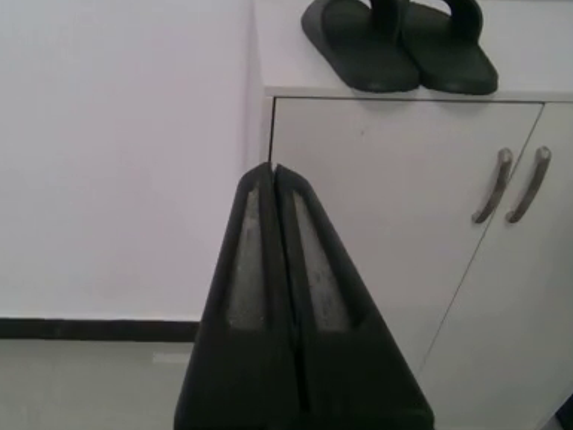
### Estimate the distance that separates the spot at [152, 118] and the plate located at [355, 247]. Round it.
I can't tell, because I don't see any plate.

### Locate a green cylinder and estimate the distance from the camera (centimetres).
I can't find the green cylinder in this picture.

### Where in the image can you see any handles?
[496, 186]

